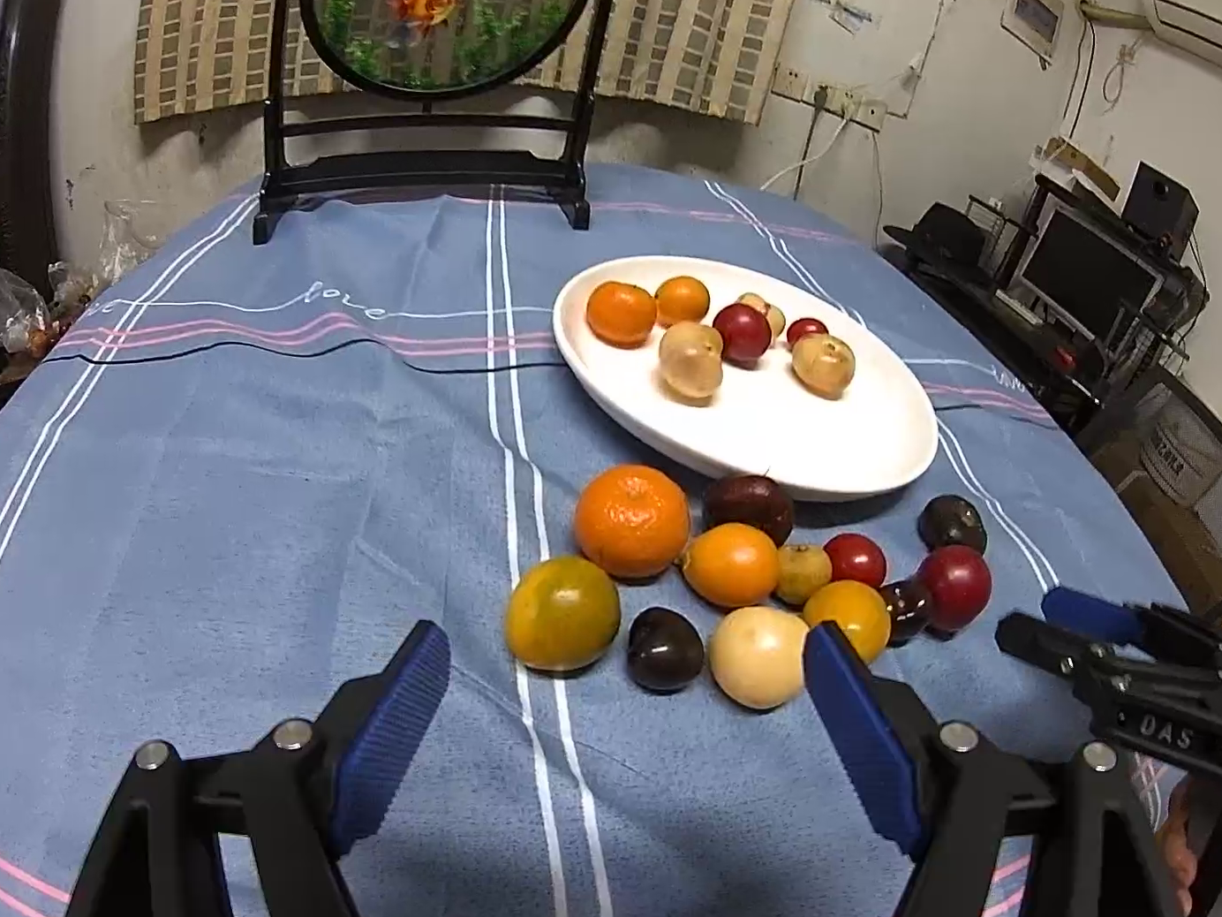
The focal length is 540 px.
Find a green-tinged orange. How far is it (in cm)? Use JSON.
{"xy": [562, 611], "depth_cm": 17.3}
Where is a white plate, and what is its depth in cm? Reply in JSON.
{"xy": [871, 440], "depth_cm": 32.5}
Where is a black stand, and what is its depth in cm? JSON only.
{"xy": [558, 180], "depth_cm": 54.1}
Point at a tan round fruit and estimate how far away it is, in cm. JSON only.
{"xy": [758, 643], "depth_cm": 17.8}
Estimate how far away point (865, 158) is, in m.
1.160
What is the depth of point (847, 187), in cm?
121.4
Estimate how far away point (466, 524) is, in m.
0.222
